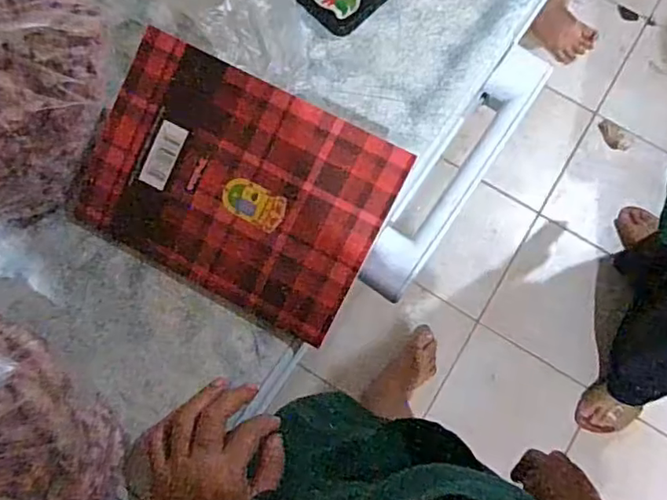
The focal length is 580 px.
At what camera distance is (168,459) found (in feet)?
1.462

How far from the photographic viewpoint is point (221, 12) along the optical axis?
49.4 centimetres

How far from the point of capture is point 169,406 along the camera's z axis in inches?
18.89

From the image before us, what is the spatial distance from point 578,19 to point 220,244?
1305mm

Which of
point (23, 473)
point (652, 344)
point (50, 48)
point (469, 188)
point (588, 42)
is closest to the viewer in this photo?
point (23, 473)

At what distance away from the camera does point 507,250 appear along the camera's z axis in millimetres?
1365

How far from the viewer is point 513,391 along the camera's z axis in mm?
1299

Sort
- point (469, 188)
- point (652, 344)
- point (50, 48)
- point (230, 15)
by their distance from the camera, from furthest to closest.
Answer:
point (652, 344) → point (469, 188) → point (230, 15) → point (50, 48)

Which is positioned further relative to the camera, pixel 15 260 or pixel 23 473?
pixel 15 260

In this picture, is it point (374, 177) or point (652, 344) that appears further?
point (652, 344)

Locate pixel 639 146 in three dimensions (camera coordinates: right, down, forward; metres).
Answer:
(0.722, -0.246, 1.416)

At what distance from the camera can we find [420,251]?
54.1 cm

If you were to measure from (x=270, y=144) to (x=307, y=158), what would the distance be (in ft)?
0.106

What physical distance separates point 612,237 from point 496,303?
0.317 m

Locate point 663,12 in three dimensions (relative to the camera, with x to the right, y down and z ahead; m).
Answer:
(0.839, -0.606, 1.528)

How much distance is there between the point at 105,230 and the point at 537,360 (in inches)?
42.52

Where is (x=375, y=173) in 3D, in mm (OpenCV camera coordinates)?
(33, -60, 462)

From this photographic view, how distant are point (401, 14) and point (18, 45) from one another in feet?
1.099

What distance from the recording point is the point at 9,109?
1.389ft

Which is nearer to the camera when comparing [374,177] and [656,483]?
[374,177]

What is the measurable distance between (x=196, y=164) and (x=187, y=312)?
12.6 centimetres

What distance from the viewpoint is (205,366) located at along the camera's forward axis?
0.488 metres

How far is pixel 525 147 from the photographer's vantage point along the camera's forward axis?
4.637 ft
